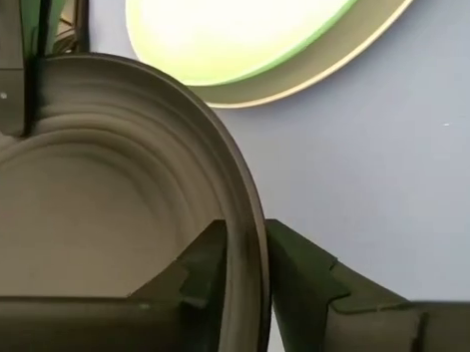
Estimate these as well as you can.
Someone directly in front of the camera, looking back at it, wants to face the grey plate located at (54,213). Should they turn left or right? Return JSON.
Answer:
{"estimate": "right"}
Is the strip of image to the left of the grey plate located at (54,213) wider than the strip to its right? Return JSON.
Answer:
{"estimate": "no"}
